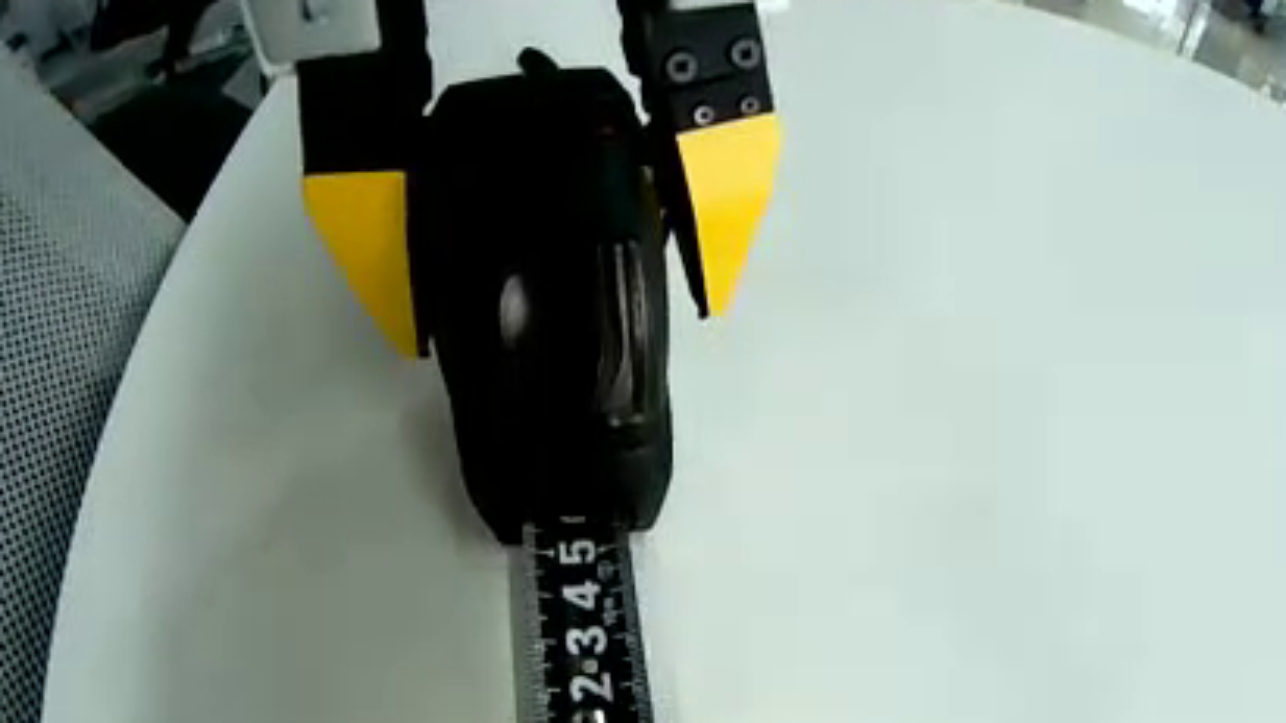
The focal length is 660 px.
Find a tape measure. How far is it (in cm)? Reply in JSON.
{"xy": [586, 699], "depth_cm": 12.0}
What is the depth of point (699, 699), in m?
0.133
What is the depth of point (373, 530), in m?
0.158
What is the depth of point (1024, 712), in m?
0.124
